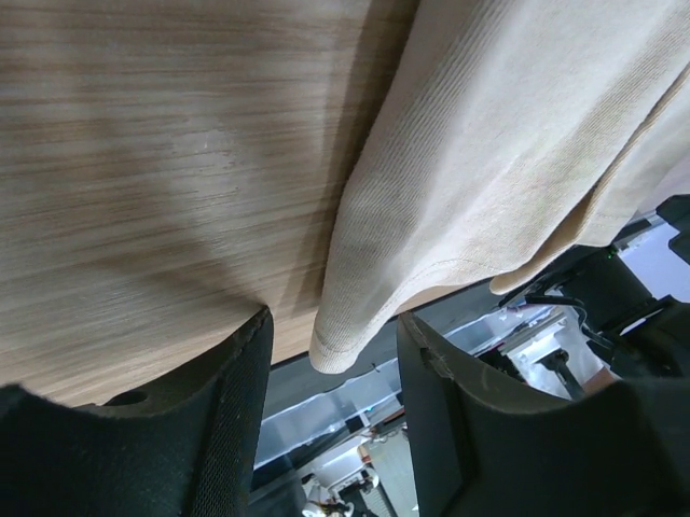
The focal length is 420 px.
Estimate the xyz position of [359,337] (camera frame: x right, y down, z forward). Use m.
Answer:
(0.005, 0.027, 0.147)

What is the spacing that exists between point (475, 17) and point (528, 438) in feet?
0.200

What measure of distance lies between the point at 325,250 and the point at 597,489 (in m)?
0.098

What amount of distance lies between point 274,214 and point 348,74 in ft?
0.124

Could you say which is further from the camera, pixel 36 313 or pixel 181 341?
pixel 181 341

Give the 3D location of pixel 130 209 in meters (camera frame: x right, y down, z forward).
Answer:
(-0.038, -0.009, 0.075)

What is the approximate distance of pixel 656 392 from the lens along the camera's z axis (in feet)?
0.112

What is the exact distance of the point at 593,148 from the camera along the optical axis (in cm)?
13.6

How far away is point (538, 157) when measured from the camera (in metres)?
0.136

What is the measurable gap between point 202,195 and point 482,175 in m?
0.084

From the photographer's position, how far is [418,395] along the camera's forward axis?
103 mm

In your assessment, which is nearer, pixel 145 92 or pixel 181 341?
pixel 145 92

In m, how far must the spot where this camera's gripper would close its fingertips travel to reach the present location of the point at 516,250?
0.082

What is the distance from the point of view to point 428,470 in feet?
0.308

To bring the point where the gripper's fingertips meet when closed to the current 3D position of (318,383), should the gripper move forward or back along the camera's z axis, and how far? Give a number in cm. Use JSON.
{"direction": "forward", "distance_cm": 13.9}

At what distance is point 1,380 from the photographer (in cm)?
10.2

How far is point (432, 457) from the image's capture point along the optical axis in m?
0.090

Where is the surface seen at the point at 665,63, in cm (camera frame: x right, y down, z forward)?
(8.9, -5.5, 11.7)

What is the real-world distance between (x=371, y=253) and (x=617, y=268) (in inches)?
14.45

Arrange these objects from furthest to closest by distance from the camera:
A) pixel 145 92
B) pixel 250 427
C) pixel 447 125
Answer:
pixel 250 427 → pixel 447 125 → pixel 145 92

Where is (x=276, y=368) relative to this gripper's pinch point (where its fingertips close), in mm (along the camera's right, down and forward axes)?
(-33, 38, 69)

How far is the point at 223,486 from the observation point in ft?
0.275

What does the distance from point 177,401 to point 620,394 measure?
0.061m

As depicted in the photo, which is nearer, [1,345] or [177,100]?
[177,100]

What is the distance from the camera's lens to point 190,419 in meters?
0.065

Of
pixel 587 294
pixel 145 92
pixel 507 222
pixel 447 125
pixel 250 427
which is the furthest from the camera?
pixel 587 294

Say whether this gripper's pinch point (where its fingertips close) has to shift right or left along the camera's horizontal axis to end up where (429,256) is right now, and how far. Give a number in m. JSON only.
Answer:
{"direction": "right", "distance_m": 0.034}
